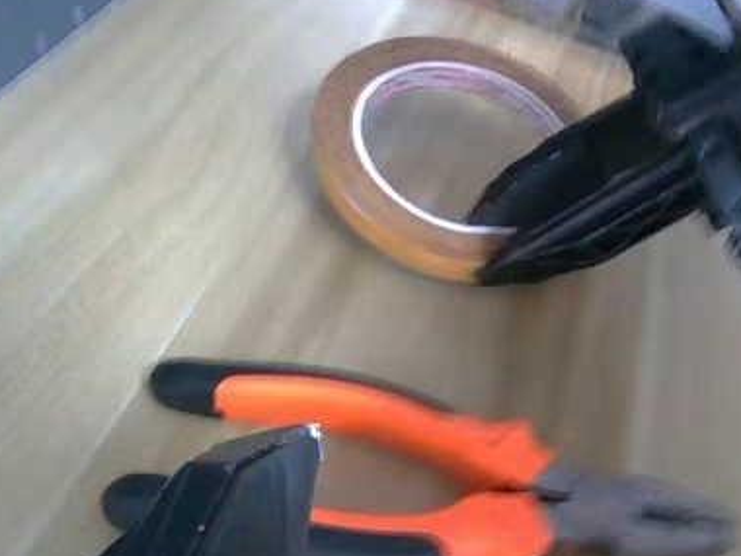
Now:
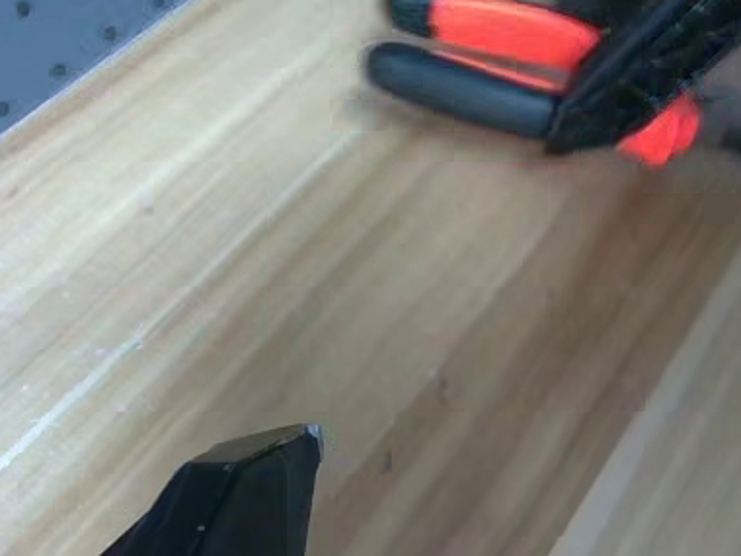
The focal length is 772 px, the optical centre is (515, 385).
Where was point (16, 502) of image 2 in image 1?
out of view
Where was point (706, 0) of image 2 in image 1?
moved
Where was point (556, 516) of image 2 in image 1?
out of view
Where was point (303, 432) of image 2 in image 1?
on the gripper
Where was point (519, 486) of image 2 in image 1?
out of view
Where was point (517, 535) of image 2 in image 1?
out of view
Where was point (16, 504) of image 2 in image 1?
out of view
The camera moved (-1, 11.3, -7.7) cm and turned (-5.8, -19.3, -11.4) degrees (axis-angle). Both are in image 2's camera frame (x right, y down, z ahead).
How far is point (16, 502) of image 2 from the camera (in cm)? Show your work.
Same point in image 1: out of view, so can't triangulate
Depth ≈ 20.4 cm
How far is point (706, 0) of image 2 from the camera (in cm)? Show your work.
Same point in image 1: it moved, so can't triangulate
Depth ≈ 20.2 cm
